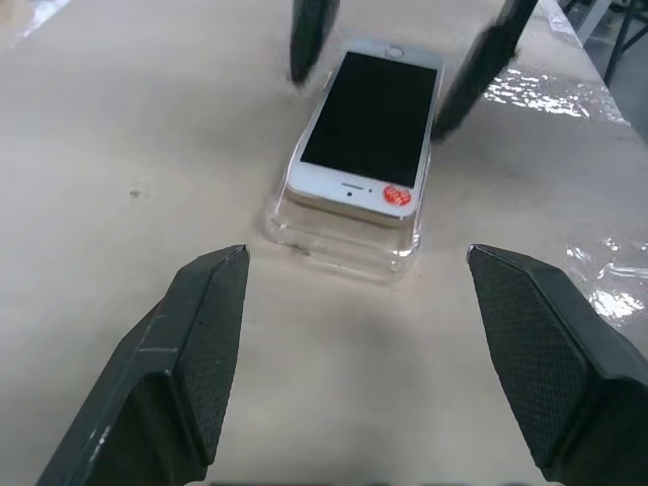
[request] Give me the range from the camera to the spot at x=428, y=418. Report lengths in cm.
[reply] 10.8
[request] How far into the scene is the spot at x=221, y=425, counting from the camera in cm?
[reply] 7.8
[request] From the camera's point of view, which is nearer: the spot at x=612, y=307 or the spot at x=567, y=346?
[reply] spot at x=567, y=346
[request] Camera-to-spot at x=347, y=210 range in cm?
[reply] 15.0
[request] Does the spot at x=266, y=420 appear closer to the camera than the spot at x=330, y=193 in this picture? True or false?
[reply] true
